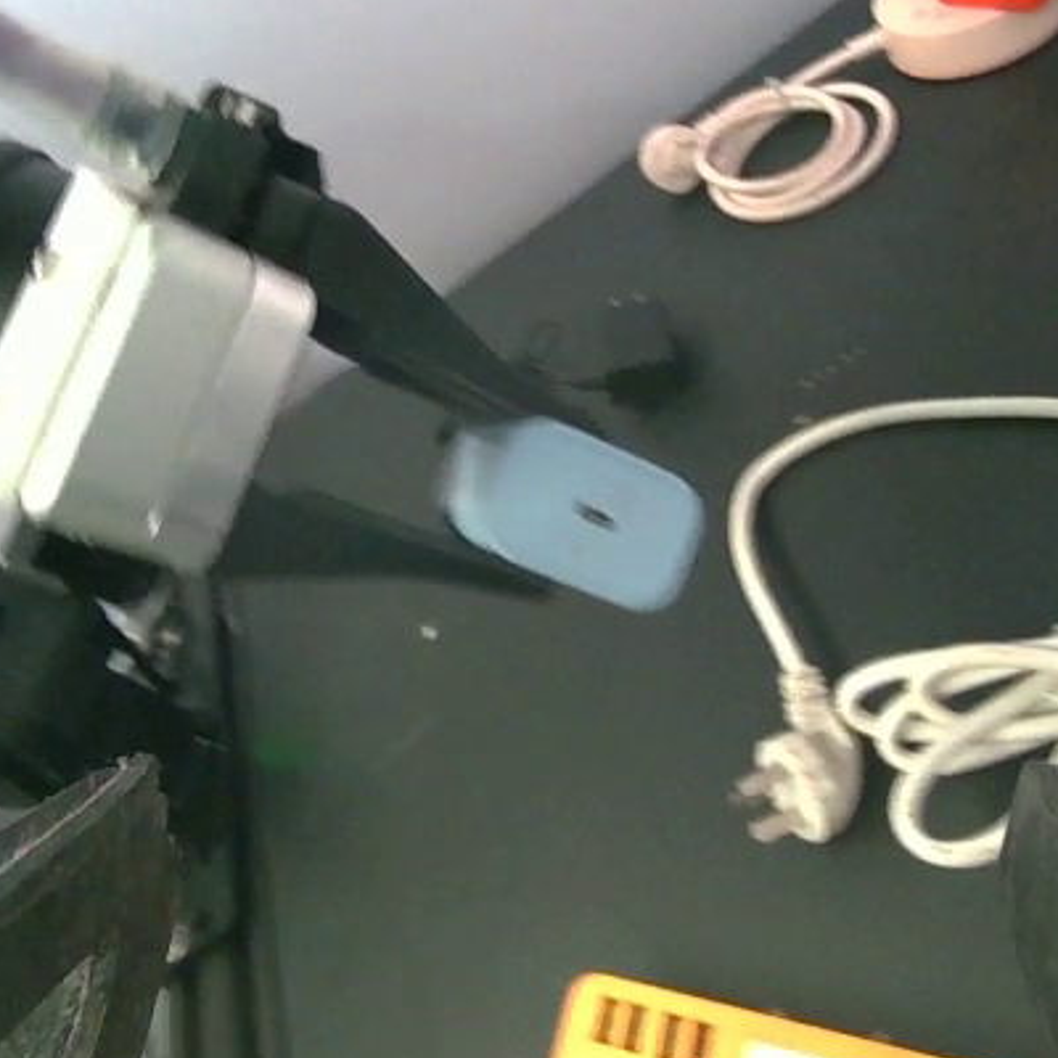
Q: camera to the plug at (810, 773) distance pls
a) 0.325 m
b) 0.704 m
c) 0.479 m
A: a) 0.325 m
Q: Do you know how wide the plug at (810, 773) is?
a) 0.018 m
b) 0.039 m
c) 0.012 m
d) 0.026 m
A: b) 0.039 m
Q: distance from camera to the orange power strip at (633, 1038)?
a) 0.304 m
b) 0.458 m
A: a) 0.304 m
